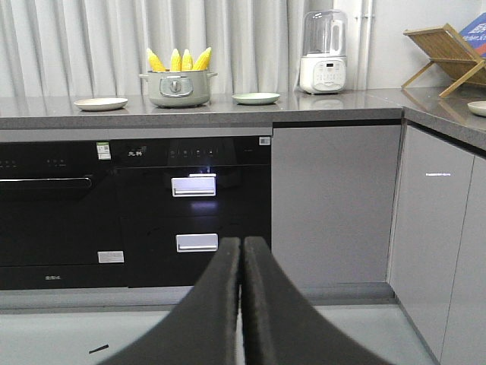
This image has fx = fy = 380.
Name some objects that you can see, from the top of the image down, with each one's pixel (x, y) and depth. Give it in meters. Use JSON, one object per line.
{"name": "wooden slatted rack", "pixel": [444, 47], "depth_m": 1.547}
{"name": "yellow corn cob", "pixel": [154, 61], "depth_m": 1.475}
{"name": "yellow corn cob", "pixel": [187, 61], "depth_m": 1.546}
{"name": "yellow corn cob", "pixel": [202, 63], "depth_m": 1.469}
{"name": "yellow corn cob", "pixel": [175, 65], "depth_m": 1.543}
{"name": "white blender", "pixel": [323, 67], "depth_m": 1.680}
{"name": "gray cooking pot", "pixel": [189, 87], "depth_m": 1.396}
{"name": "white plate", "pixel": [249, 98], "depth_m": 1.473}
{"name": "white plate", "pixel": [96, 104], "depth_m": 1.402}
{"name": "black oven", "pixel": [177, 197], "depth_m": 1.434}
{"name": "black oven", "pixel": [59, 220], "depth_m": 1.453}

